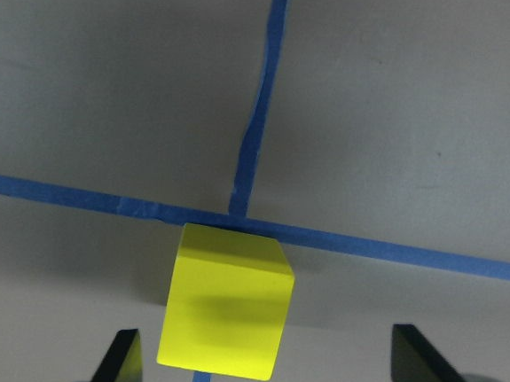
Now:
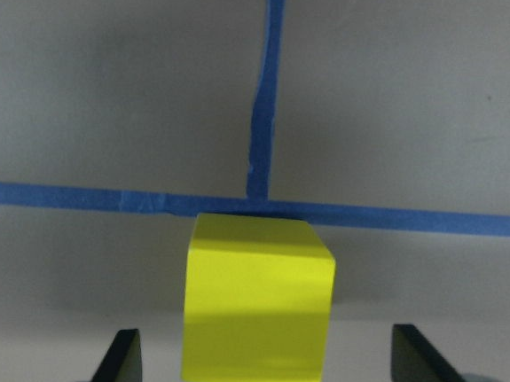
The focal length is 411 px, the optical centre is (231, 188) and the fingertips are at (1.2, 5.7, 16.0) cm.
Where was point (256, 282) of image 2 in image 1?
[229, 288]
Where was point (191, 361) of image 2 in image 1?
[167, 348]
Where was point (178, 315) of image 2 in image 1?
[161, 308]
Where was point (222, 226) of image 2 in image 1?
[205, 237]
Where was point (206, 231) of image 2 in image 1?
[191, 241]
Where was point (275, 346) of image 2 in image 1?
[238, 341]
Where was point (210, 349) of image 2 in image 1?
[185, 339]
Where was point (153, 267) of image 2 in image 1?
[140, 264]
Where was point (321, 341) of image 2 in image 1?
[276, 341]
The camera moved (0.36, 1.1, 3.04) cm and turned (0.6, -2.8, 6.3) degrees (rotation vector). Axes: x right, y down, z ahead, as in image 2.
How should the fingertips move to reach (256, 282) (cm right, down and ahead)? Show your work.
Match in image 1: (229, 288)
Lens distortion: small
Corrected for the turn = (229, 288) rotated by (-0.6, 2.8, -6.3) degrees = (260, 291)
Disparity in y = 291 - 282 = 9 px, too small to triangulate
Depth ≈ 13.8 cm
Right of the camera = (x - centre x) * depth / focal length = (256 - 231) * 13.8 / 411 = 0.8 cm
Down from the camera = (y - centre y) * depth / focal length = (282 - 188) * 13.8 / 411 = 3.2 cm
From the fingertips = (right, down, depth) - fingertips = (0.8, 3.2, 13.8) - (1.2, 5.7, 16.0) = (-0.4, -2.5, -2.2) cm
Would the fingertips close on that exact spot? no
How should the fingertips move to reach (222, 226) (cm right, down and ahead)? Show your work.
Match in image 1: (205, 237)
Lens distortion: small
Corrected for the turn = (205, 237) rotated by (-0.6, 2.8, -6.3) degrees = (231, 243)
Disparity in y = 243 - 226 = 17 px
Pixels from centre = 243 - 188 = 55 px
Depth = (focal length * move down - pixels from centre * move ahead) / disparity = (411 * 1.1 - 55 * 3.04) / 17 = (452.1 - 167.2) / 17 = 284.9 / 17 = 16.8 cm
Right of the camera = (x - centre x) * depth / focal length = (222 - 231) * 16.8 / 411 = -0.4 cm
Down from the camera = (y - centre y) * depth / focal length = (226 - 188) * 16.8 / 411 = 1.6 cm
From the fingertips = (right, down, depth) - fingertips = (-0.4, 1.6, 16.8) - (1.2, 5.7, 16.0) = (-1.6, -4.1, 0.8) cm
Would the fingertips close on that exact spot? no
